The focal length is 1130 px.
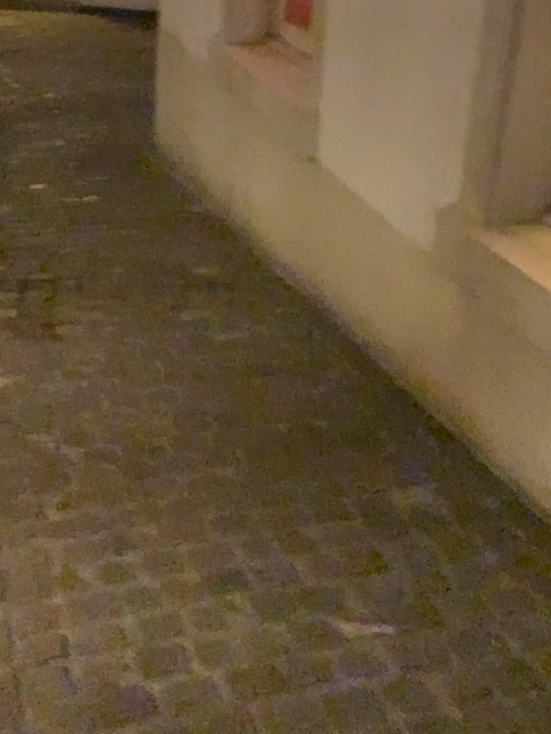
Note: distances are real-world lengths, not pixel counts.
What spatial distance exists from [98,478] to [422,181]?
46.4 inches

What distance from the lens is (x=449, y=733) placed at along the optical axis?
1906 millimetres

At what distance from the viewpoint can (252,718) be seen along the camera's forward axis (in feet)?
6.36

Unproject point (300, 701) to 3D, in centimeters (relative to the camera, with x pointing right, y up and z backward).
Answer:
(4, -56, -197)

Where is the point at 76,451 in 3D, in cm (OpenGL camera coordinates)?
(-49, -21, -285)

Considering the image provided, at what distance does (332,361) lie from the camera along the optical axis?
3.41m

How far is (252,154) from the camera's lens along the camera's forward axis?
445 cm

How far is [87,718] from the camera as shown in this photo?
194 centimetres

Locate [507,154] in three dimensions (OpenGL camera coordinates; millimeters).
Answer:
(560, 512, -2693)

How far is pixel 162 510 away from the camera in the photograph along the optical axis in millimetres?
2583

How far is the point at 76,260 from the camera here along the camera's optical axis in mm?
4322

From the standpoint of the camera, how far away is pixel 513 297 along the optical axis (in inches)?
102

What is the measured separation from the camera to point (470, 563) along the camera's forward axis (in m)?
2.38

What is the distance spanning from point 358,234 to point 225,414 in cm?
81
